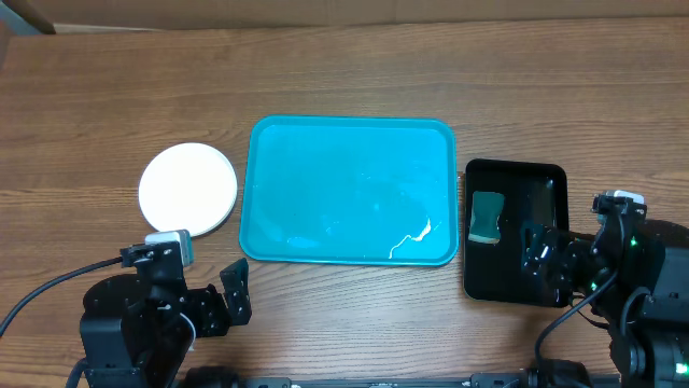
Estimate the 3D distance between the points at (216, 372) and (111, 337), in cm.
32.0
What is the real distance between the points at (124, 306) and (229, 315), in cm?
16.8
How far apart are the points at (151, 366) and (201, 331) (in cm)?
10.1
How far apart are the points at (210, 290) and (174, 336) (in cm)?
5.9
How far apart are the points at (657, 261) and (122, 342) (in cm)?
48.6
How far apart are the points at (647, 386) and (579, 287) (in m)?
0.156
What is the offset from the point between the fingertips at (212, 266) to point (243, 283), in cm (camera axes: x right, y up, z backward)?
4.8, -1.6, 3.7
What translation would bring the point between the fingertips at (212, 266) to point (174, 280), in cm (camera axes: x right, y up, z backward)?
-2.2, -0.4, 8.0
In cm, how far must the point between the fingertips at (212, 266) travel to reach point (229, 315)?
9.4
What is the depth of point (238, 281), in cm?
55.7
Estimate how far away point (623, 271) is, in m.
0.498
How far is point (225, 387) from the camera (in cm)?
68.0
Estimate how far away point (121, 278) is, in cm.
45.6
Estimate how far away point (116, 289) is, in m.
0.441
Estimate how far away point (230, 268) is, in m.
0.564
